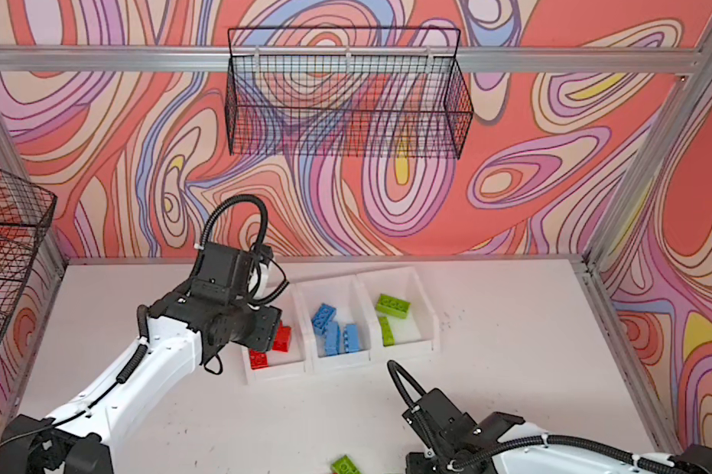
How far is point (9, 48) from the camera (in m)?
0.909
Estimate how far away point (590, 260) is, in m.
1.277
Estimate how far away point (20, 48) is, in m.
0.915
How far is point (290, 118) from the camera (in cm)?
104.6
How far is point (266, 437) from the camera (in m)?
1.020
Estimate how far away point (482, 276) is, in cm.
123.6
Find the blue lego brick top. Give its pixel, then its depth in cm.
(323, 314), 110.6 cm
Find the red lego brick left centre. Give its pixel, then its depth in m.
(284, 334), 1.094 m
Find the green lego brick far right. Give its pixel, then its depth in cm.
(388, 305), 113.0 cm
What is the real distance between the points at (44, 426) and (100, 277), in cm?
81.7
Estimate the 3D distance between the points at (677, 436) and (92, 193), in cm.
121.2
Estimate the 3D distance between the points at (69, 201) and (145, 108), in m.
0.282
